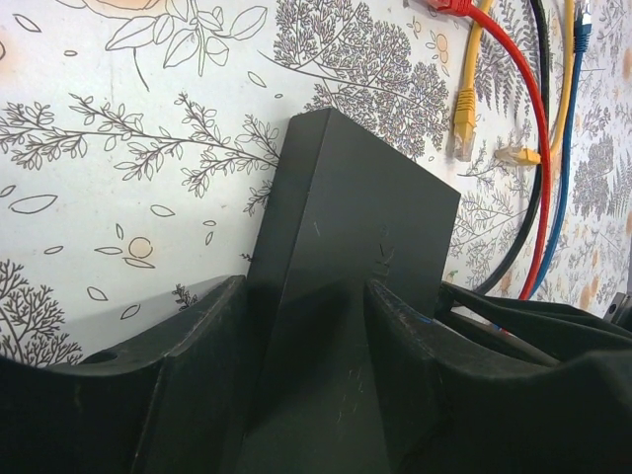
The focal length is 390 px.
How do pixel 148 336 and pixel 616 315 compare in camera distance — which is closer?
pixel 148 336

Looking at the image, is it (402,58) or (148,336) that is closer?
(148,336)

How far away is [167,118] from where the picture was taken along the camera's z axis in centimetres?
12.9

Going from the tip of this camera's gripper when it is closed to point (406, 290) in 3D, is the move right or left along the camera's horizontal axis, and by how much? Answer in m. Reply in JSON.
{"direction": "right", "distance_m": 0.047}

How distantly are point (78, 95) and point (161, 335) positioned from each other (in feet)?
0.25

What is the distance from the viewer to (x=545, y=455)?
0.04 metres

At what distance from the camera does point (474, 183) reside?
10.46 inches

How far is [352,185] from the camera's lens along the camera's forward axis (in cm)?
15.1

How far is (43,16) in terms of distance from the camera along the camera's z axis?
105 millimetres

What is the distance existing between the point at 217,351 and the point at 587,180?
0.48m

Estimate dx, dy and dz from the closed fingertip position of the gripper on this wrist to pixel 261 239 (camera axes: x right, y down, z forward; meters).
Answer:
(-0.017, -0.018, 0.004)

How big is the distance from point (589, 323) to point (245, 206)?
0.18 m

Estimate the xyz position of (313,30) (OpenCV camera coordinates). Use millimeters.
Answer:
(2, -90, 164)

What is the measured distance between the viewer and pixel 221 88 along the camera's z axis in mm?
140

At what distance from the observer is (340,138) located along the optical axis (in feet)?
0.48

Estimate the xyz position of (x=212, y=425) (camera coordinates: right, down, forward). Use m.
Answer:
(-0.024, 0.047, 0.097)

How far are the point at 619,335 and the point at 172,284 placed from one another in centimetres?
19.3

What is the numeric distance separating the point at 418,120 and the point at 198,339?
0.18 m

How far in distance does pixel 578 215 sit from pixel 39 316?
491 millimetres

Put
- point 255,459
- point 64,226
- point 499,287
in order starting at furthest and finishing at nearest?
point 499,287
point 255,459
point 64,226

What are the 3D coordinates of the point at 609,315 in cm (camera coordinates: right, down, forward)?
(16.6, 4.1, 21.0)

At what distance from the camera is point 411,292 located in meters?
0.18

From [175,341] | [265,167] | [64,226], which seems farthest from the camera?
[265,167]

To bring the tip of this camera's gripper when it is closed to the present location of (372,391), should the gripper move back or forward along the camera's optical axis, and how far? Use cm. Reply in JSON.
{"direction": "forward", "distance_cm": 2.3}

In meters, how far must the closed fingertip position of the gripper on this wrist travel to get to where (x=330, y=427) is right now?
0.06

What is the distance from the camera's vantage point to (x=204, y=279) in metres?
0.14
